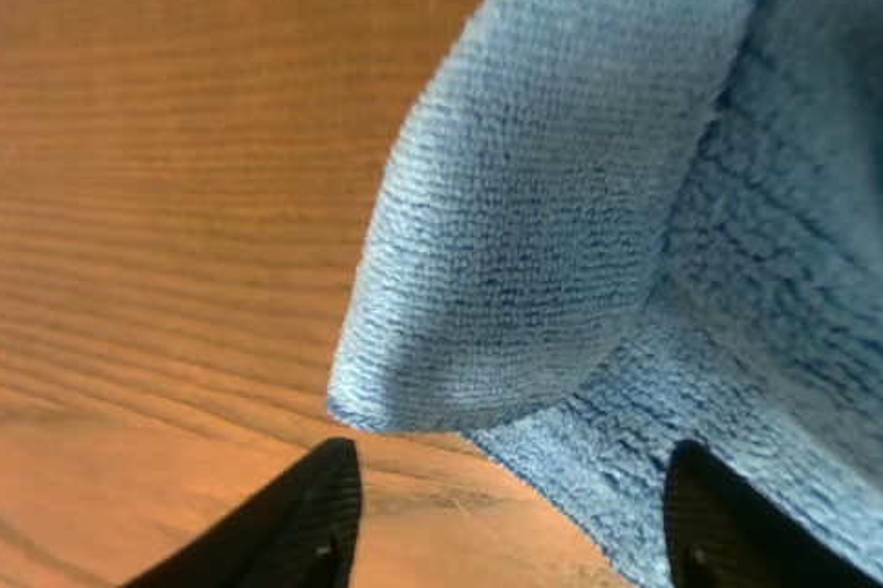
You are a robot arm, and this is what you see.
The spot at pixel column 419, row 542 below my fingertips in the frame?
Yes.
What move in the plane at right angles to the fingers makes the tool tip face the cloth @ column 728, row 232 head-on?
It needs 3.8 cm to the right and 3.3 cm up.
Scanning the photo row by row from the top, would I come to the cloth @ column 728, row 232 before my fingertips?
Yes.
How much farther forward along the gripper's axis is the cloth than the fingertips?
I'd say 2.0 cm.
